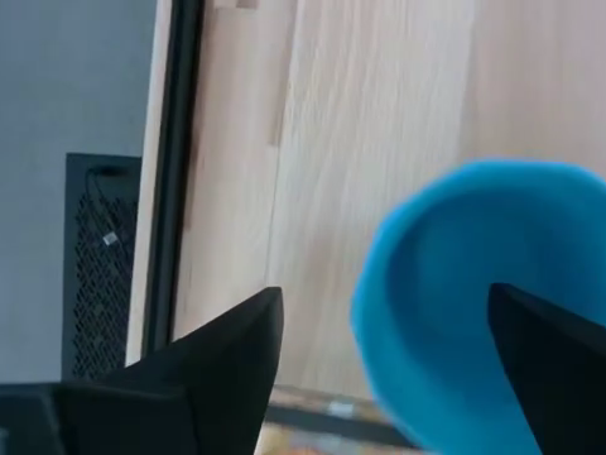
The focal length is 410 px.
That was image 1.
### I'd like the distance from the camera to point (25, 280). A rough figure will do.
1.43 meters

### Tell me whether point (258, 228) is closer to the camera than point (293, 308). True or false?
false

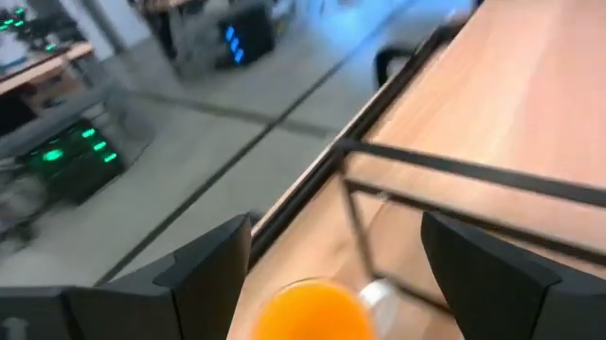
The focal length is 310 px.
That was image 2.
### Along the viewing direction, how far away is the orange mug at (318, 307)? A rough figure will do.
0.22 meters

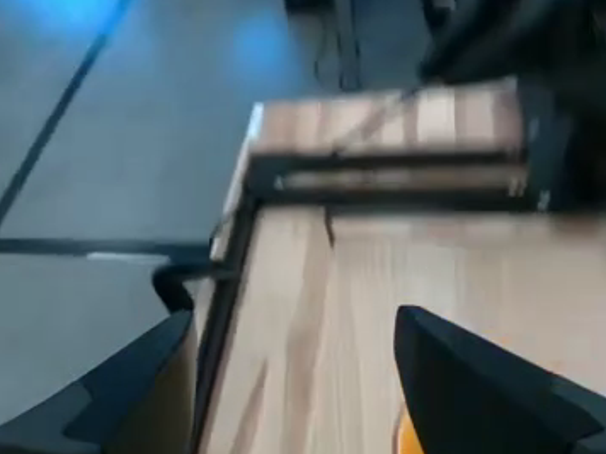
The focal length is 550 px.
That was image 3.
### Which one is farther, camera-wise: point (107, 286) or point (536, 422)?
point (107, 286)

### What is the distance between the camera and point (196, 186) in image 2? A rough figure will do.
1.97 meters

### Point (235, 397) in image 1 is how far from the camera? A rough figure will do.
0.08 meters

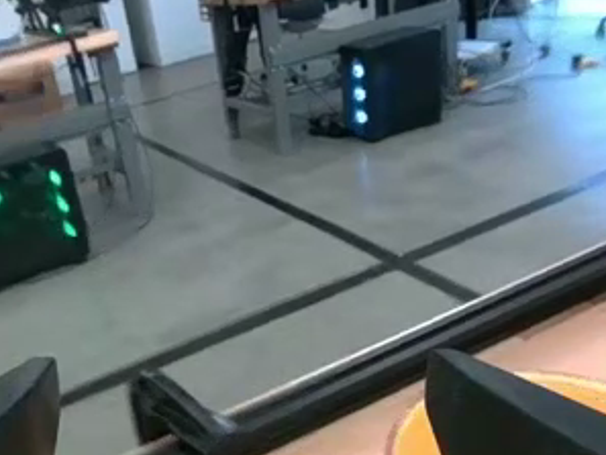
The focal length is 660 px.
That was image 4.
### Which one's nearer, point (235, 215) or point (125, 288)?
point (125, 288)

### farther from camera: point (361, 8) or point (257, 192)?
point (361, 8)

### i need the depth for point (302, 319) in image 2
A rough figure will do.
0.22 meters

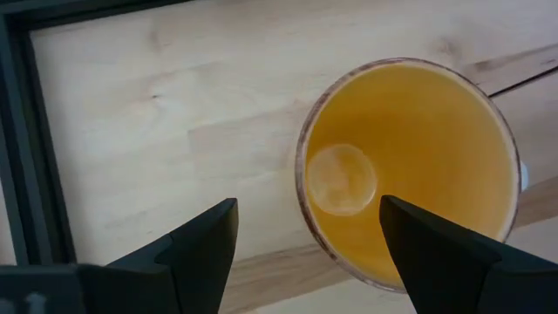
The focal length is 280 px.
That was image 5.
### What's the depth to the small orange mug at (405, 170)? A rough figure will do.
0.17 meters

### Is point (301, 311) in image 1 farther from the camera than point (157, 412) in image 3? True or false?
true

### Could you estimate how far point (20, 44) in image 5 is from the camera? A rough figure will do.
0.19 meters

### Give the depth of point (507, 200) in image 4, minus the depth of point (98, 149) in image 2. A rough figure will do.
0.49 meters

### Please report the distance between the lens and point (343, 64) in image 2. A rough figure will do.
2.79 meters

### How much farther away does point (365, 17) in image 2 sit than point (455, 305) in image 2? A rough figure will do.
3.50 meters

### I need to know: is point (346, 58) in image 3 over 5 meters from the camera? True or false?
false

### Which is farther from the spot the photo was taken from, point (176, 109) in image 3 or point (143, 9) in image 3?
point (143, 9) in image 3

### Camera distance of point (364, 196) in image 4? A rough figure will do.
2.90 meters

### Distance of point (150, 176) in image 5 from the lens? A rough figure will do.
0.19 meters

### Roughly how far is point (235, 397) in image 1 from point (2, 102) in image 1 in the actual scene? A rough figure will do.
1.69 meters

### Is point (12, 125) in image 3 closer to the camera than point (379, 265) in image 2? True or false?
false

